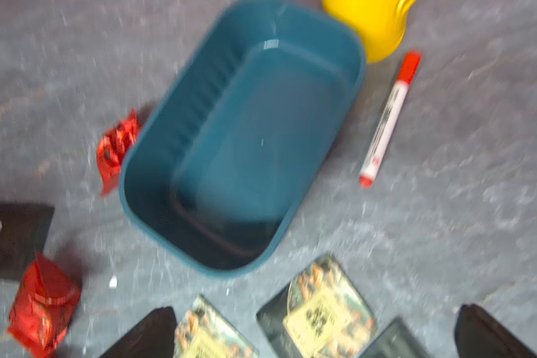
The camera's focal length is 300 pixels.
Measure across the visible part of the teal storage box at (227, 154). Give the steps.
Actual span ≈ 24.4 cm
Edge pixels: (172, 252), (311, 9)
Span in pixels = √((311 − 172)² + (252 − 9)²) = 280 px
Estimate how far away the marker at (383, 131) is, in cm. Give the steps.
Actual span ≈ 14.8 cm
Edge pixels: (363, 186), (414, 50)
Span in pixels = √((414 − 363)² + (186 − 50)²) = 145 px
Depth = focal length × actual span / span in pixels = 300 × 14.8 / 145 = 30.6 cm
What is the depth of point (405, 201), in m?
0.301
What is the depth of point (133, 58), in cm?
39.3
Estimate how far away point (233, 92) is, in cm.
35.4
